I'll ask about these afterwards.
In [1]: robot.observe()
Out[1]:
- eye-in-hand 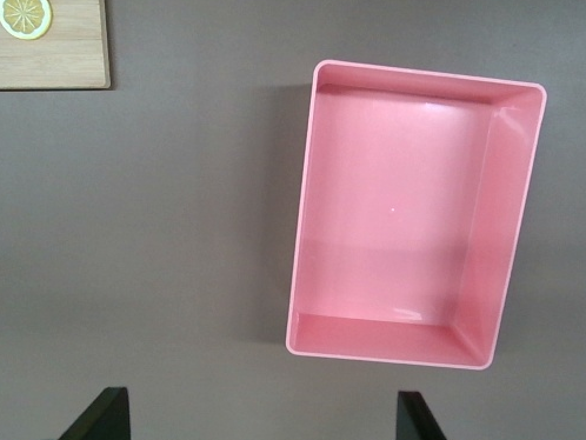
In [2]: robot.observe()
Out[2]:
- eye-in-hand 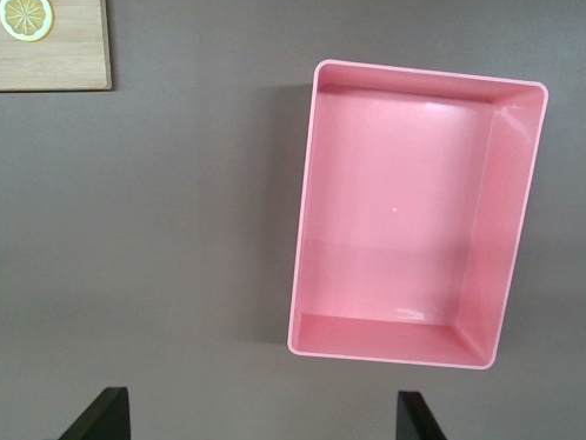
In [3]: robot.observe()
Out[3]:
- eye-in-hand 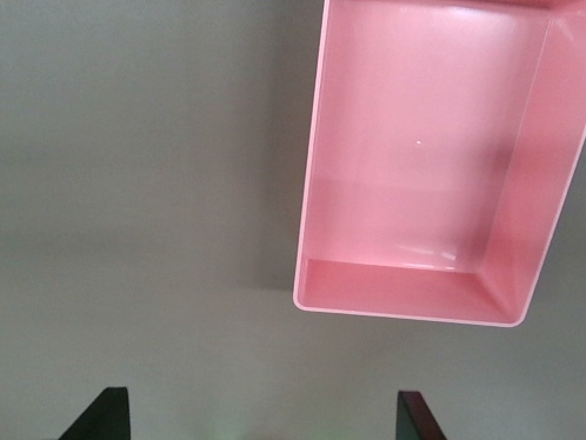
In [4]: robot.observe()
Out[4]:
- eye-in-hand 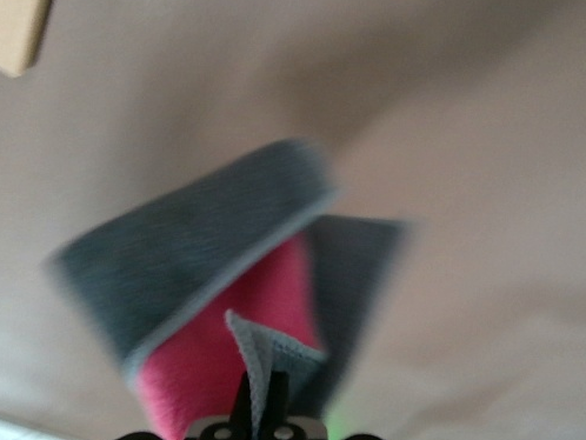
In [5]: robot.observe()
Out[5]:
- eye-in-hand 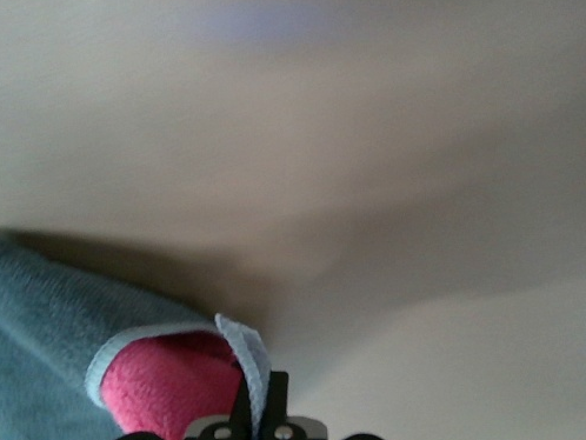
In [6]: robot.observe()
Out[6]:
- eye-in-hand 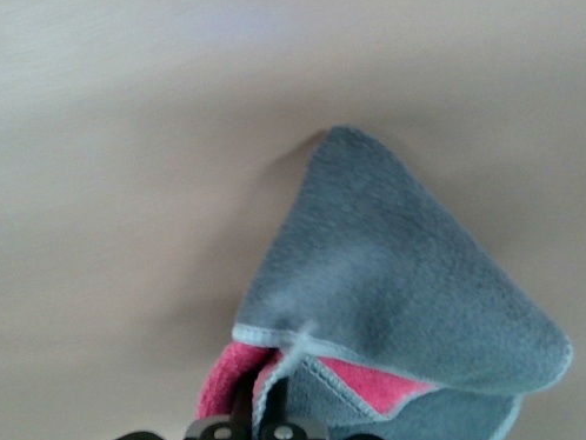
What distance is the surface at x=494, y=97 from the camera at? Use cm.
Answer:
About 18.3 centimetres.
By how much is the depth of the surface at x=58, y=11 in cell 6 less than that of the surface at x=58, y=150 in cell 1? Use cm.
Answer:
41.3 centimetres.
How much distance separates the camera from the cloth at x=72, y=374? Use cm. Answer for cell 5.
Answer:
About 16.7 centimetres.
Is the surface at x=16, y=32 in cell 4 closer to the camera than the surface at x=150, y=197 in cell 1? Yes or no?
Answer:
Yes.
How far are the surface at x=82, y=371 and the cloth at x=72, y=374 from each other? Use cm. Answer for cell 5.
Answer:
About 0.6 centimetres.
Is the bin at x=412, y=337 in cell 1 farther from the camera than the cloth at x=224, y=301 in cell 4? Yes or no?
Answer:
Yes.
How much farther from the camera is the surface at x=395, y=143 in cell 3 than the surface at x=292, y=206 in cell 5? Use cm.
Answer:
31.7 centimetres.
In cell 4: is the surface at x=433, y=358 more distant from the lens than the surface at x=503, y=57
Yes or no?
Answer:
Yes.
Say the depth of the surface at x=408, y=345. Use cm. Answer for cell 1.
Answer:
About 55.3 centimetres.
